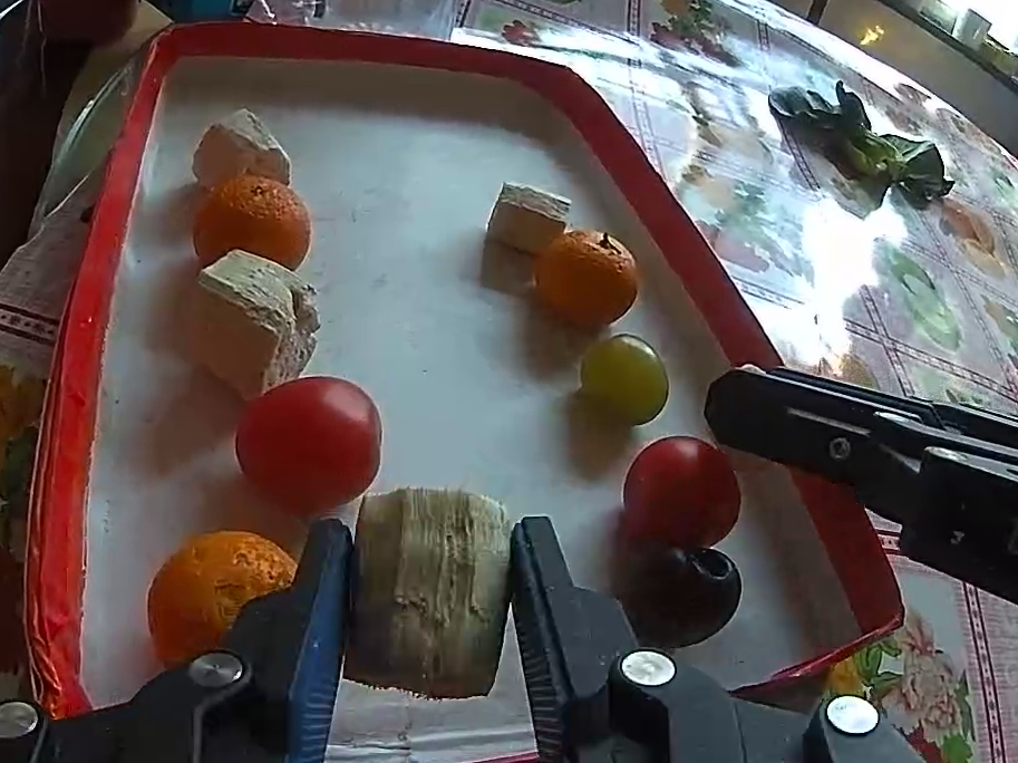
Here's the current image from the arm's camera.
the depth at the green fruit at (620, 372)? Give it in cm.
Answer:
It's roughly 19.7 cm from the lens.
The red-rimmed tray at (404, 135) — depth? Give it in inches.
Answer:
Its depth is about 11.6 in.
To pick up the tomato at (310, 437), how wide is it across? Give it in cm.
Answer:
I'd estimate 3.4 cm.
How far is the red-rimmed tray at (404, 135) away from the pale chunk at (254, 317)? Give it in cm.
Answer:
Looks like 16.1 cm.
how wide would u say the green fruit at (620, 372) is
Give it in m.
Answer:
Looks like 0.029 m.
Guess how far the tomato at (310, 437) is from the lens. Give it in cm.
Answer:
15.1 cm, roughly.
